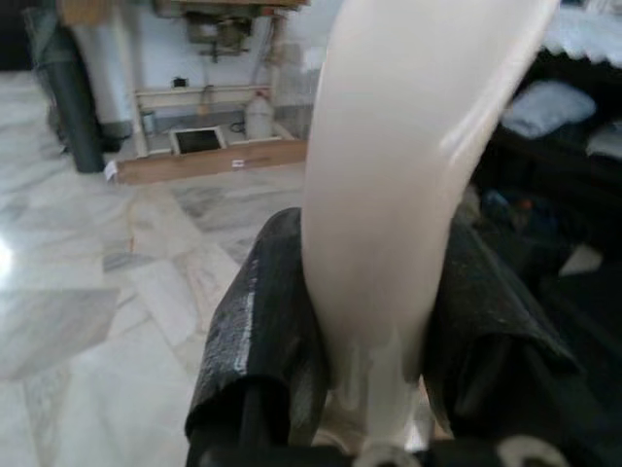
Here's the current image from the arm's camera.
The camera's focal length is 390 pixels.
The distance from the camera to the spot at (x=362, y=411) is 7 centimetres.
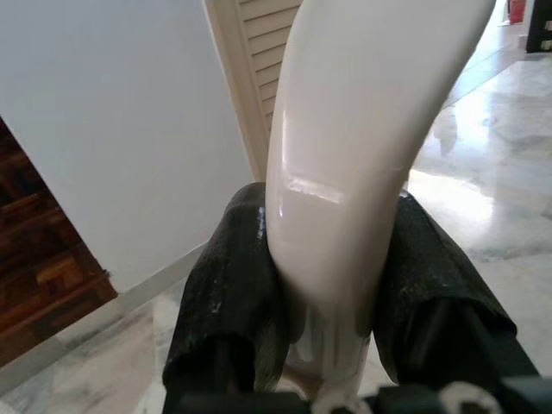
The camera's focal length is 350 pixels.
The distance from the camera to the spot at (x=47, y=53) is 83 centimetres.
